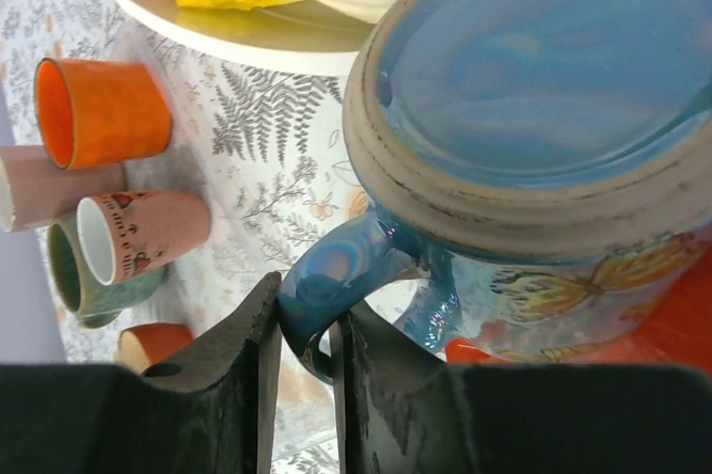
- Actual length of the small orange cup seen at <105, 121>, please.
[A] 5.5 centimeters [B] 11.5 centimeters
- B
